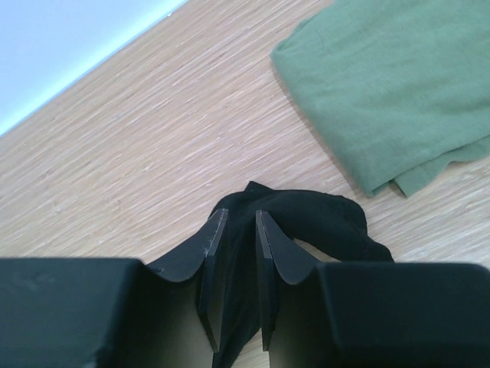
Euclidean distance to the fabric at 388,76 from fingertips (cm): 19.6
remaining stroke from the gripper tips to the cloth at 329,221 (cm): 5.3
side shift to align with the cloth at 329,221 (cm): 7.1 to the right
